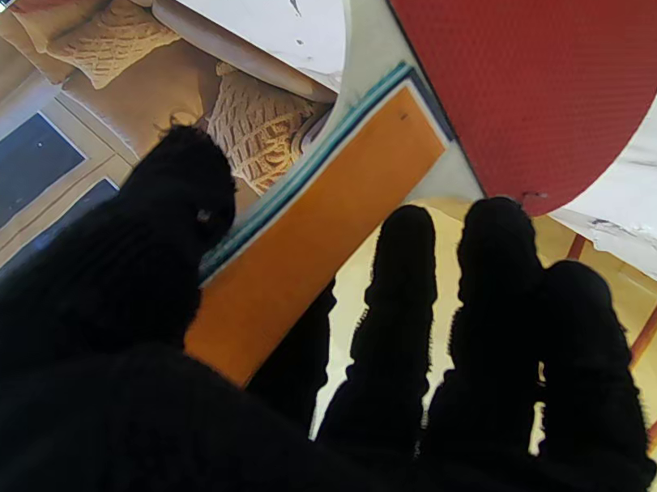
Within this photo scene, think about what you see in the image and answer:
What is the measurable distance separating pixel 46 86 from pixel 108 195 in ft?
1.20

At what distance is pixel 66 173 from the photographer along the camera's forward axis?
2.285 feet

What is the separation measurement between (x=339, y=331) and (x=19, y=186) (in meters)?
0.59

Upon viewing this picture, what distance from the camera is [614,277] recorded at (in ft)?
1.41

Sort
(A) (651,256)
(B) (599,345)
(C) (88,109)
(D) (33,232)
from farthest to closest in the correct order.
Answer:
(C) (88,109) > (D) (33,232) > (A) (651,256) > (B) (599,345)

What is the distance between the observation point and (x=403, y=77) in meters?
0.11

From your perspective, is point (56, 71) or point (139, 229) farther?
point (56, 71)

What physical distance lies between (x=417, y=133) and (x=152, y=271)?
0.255 ft

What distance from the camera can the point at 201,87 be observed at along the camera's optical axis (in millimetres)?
711

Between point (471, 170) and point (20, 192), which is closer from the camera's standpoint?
point (471, 170)

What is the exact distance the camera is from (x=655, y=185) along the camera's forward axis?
11.50 inches

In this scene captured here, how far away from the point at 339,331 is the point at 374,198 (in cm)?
37.4

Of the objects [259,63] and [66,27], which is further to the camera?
[66,27]

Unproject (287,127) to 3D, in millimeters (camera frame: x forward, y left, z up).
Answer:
(627, 58, 170)

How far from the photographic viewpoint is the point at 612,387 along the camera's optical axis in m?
0.10

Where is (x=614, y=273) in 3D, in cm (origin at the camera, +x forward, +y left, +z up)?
(43.1, -28.3, -2.7)

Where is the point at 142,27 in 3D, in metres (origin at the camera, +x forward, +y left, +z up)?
(0.846, 0.360, 0.423)

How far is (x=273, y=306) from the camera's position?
0.352ft

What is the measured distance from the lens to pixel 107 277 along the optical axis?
6.7 centimetres

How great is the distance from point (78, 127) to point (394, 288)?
0.79 m

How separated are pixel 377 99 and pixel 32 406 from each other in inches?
3.62

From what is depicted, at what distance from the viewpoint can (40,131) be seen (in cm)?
76.8

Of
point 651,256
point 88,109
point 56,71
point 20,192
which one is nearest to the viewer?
point 651,256
